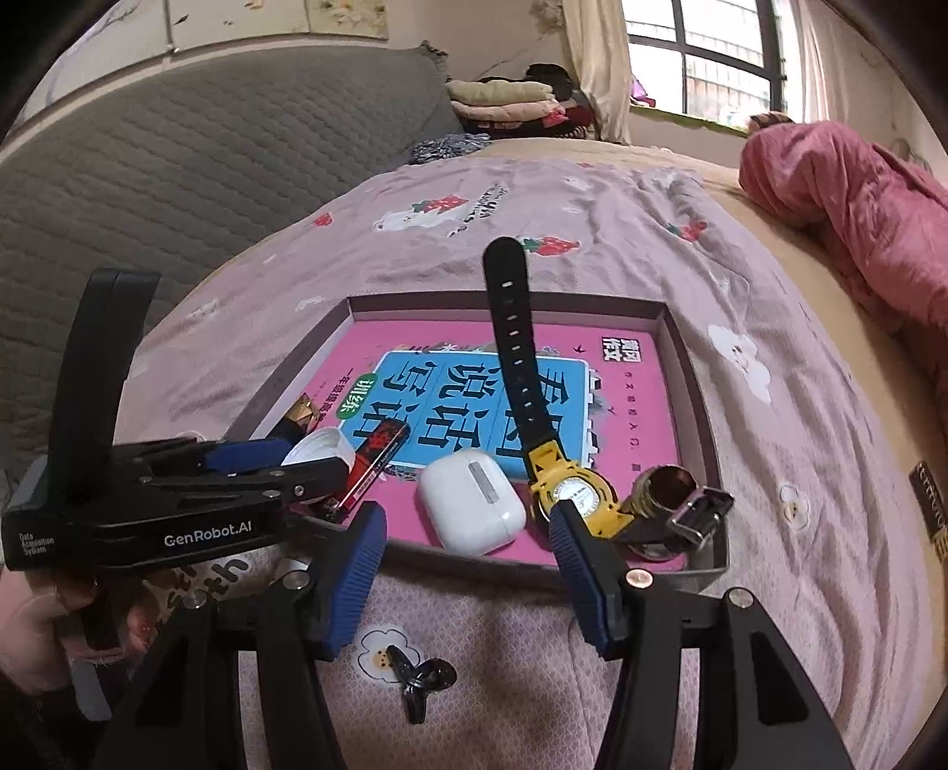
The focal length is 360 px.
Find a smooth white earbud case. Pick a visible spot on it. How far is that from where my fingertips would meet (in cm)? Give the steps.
Where the fingertips would meet: at (473, 514), depth ≈ 12.9 cm
Smooth white earbud case: at (472, 507), depth ≈ 16.9 cm
Ahead = object depth - fingertip depth = 16.9 - 12.9 = 4.0 cm
Right of the fingertips ≈ 0.0 cm
Down from the fingertips ≈ 0.8 cm
Distance = sqrt(ahead^2 + right^2 + down^2) = sqrt(4.0^2 + 0.0^2 + 0.8^2) = 4.1 cm
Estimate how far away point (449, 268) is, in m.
0.40
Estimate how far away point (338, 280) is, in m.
0.43
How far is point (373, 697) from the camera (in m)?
0.13
